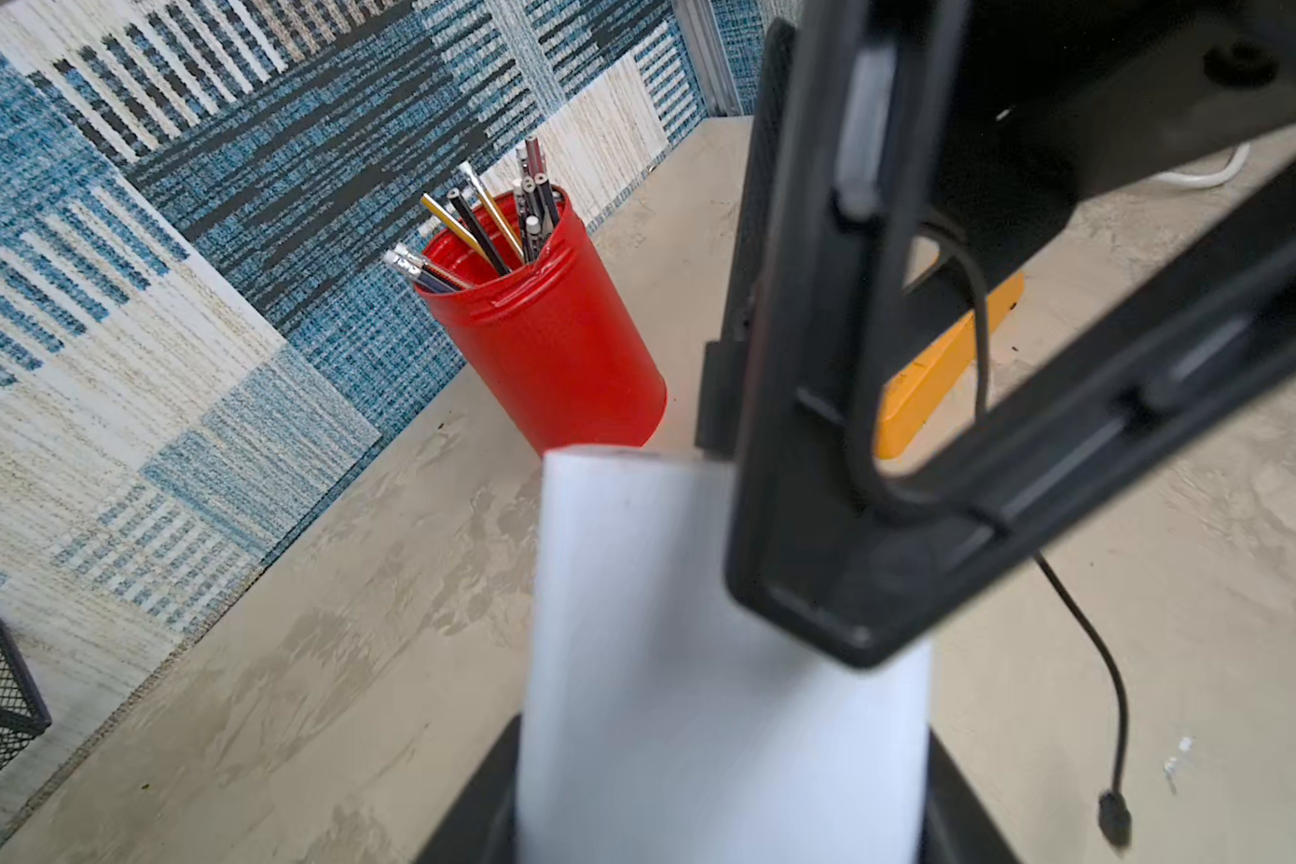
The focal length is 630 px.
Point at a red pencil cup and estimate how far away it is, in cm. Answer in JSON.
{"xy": [541, 328], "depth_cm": 36.0}
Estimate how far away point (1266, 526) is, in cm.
27.0
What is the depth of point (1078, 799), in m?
0.231
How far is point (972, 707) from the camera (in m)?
0.261
